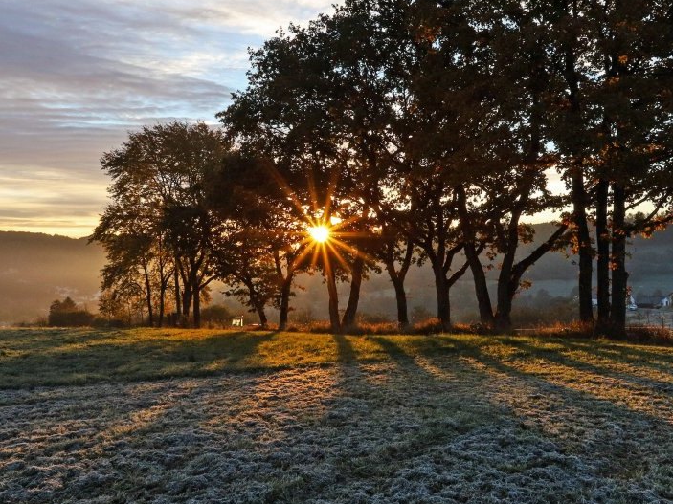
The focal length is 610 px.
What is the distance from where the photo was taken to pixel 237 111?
28349 millimetres

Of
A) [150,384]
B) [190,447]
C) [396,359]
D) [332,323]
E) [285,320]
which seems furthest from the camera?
[285,320]

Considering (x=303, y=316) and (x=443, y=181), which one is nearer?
(x=443, y=181)

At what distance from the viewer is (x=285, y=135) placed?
28.1 meters

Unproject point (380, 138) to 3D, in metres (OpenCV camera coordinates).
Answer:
(1.89, -4.91, 25.78)

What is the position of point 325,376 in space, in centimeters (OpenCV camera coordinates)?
(-20, 238, 1205)

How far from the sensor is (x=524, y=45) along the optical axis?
17821 mm

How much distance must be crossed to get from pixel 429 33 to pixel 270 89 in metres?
7.62

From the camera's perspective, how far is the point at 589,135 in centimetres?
1660

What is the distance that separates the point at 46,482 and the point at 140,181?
38.8 m

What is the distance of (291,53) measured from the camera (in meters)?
26.8

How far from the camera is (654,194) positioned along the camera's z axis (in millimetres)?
19247

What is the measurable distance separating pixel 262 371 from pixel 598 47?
13.3 m

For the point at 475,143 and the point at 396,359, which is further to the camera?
the point at 475,143

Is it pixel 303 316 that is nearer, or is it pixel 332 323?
pixel 332 323

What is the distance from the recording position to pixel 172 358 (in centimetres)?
1615

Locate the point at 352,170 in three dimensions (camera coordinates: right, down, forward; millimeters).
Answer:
(734, -3697, 27191)

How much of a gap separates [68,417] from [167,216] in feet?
101

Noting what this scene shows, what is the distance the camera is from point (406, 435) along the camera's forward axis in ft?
22.8

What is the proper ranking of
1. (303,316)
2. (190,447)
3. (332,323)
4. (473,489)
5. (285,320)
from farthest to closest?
(303,316)
(285,320)
(332,323)
(190,447)
(473,489)

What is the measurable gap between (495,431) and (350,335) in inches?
651

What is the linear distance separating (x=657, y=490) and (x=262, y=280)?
36700mm

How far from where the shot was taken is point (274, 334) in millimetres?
24095
